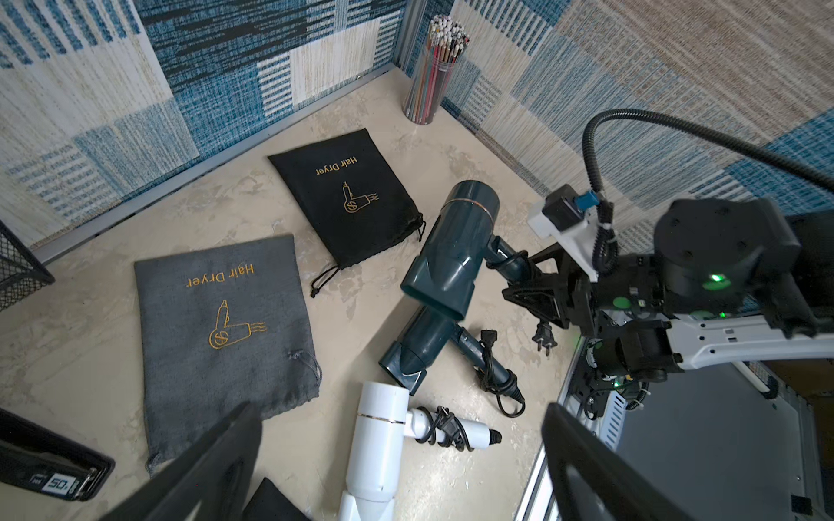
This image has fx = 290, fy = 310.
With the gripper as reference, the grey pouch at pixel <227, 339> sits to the left.
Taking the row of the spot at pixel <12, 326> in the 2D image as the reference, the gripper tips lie below it.
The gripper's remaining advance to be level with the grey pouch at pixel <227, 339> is 9.8 inches.
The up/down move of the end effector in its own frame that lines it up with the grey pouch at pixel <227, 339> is 7.7 inches down.
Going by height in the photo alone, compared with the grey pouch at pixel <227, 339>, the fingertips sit lower.
